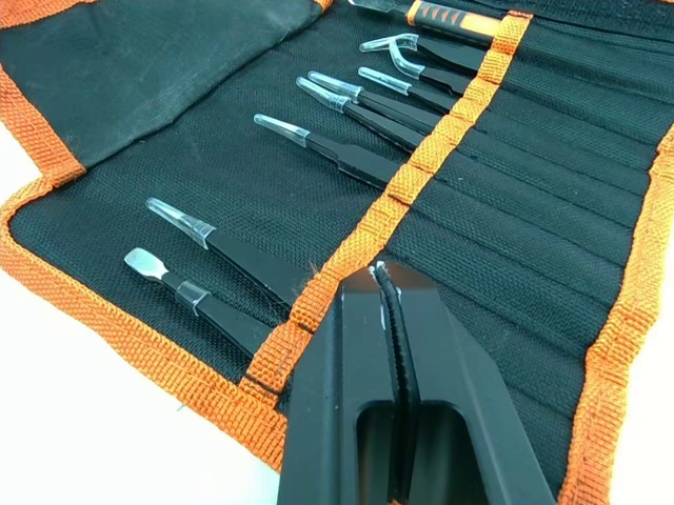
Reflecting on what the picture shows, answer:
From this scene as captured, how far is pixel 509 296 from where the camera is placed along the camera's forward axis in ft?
0.36

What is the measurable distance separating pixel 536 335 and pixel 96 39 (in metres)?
0.18

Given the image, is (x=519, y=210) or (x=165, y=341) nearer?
(x=165, y=341)

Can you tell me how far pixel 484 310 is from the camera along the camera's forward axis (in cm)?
10.8

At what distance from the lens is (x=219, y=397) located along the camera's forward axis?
9.6cm

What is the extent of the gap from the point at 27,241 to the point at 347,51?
14.1cm

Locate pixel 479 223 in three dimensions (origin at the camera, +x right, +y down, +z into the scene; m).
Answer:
(0.042, -0.008, 0.121)

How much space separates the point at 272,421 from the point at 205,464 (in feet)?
0.06

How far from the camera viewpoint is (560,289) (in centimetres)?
10.8

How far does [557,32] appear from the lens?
0.527 ft

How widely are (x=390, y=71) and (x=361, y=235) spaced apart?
0.288 feet

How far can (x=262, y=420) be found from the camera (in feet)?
0.30

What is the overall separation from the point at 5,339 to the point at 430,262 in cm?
11.5

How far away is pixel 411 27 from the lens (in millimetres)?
182

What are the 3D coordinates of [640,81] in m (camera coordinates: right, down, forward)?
(0.111, -0.062, 0.146)

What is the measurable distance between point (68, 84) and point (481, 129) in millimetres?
144

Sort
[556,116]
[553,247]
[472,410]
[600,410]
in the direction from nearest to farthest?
[472,410] < [600,410] < [553,247] < [556,116]

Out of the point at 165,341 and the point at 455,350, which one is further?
the point at 165,341

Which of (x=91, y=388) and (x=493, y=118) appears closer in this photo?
(x=91, y=388)

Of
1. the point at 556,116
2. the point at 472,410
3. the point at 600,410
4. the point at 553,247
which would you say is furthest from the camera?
the point at 556,116

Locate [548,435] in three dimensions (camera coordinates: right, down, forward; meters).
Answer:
(0.047, 0.041, 0.090)

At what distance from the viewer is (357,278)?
0.309 ft

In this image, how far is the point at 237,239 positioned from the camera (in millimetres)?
119
